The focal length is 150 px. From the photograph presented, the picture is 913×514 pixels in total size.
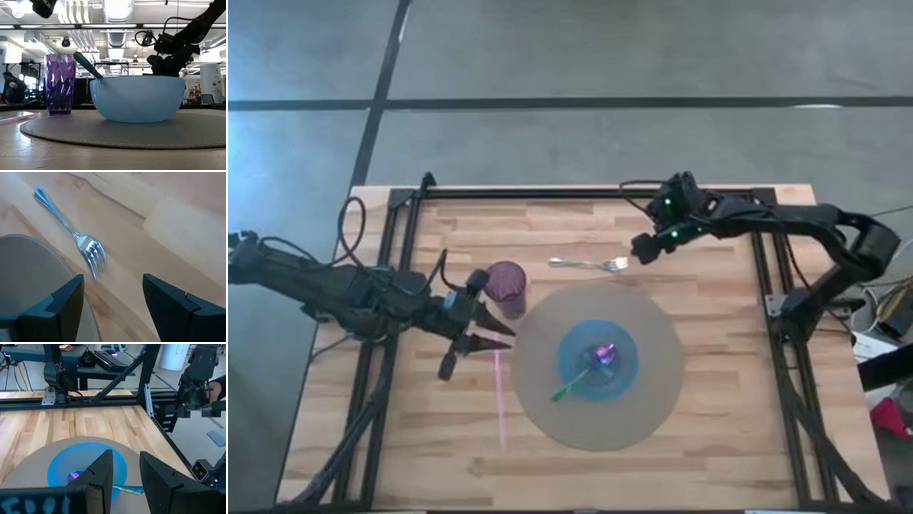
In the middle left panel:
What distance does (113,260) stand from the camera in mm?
177

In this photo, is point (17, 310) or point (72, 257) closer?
point (72, 257)

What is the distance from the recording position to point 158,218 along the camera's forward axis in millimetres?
160

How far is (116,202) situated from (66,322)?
0.149 meters

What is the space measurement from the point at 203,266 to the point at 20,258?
254 millimetres

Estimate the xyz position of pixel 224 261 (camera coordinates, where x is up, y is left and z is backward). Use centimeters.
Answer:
(-0.4, -9.4, -13.7)

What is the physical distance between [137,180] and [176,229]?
7.0 cm

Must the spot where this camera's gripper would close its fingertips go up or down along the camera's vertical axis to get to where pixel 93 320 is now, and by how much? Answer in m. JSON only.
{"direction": "down", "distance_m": 0.057}

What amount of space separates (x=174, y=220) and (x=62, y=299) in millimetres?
132

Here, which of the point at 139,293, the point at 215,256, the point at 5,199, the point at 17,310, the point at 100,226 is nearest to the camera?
the point at 215,256

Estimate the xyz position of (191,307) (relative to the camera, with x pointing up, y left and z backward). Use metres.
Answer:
(-0.020, -0.031, -0.064)

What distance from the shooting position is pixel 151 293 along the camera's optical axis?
0.093m

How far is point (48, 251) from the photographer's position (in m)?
0.215

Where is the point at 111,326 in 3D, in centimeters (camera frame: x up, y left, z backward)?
(-7.7, 0.2, -17.3)

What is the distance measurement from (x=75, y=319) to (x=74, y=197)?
6.80 inches

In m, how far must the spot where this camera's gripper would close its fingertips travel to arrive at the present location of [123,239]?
0.075

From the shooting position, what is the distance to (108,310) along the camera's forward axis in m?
0.176

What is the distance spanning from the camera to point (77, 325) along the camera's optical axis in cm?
8.7

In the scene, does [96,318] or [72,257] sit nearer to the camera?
[96,318]

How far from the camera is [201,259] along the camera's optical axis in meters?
0.143

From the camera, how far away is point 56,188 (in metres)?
0.220

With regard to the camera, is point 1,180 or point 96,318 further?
point 1,180

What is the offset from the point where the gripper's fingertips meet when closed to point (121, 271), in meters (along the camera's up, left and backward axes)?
(0.002, -0.007, -0.062)

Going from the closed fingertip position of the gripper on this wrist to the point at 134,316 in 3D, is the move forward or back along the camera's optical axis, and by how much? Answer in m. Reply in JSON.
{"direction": "forward", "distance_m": 0.054}

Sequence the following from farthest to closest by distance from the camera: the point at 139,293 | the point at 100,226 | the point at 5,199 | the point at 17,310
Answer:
the point at 5,199, the point at 17,310, the point at 100,226, the point at 139,293

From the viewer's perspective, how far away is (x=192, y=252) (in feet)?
0.480
